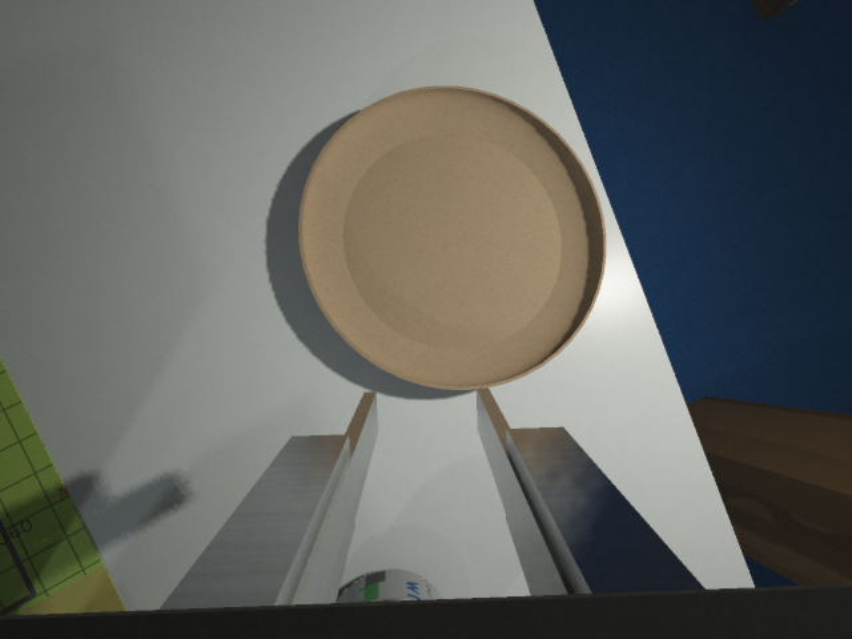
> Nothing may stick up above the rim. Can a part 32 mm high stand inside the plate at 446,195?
no
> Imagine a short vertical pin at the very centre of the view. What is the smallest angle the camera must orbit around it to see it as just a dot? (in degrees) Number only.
9
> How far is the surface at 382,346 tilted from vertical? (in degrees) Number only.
65
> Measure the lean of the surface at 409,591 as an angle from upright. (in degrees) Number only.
0
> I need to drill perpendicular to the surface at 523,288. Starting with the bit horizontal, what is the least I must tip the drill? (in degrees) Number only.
90
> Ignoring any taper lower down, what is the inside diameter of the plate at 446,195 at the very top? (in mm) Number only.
216
